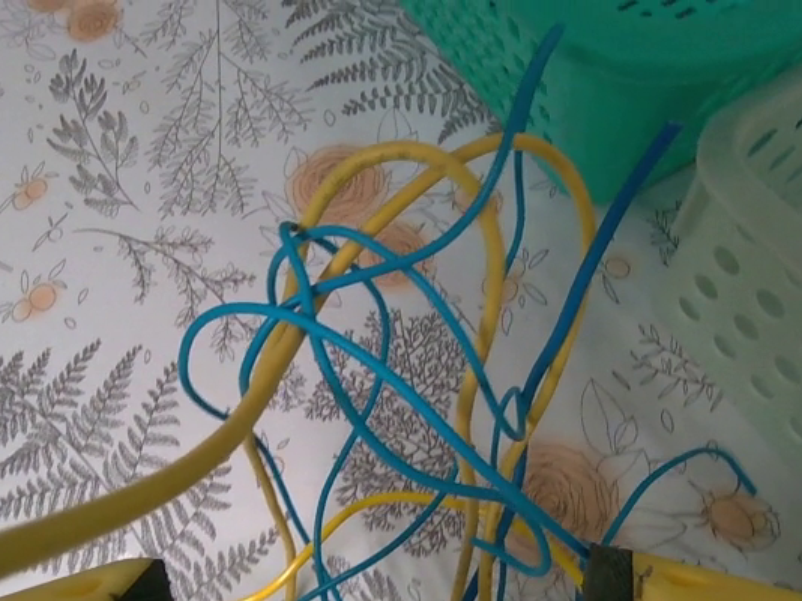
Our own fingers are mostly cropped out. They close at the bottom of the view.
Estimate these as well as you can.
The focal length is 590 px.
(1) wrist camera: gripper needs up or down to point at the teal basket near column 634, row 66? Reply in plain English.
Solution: Shift up, then it points at the teal basket near column 634, row 66.
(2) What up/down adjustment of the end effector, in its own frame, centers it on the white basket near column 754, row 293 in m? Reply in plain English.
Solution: Jog 0.026 m up.
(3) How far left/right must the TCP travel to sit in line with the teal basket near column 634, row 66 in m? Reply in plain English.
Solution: Probably 0.049 m right.
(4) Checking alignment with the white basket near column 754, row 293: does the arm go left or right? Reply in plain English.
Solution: Should be right.
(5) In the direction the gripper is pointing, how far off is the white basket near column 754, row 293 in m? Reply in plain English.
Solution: Still 0.067 m.
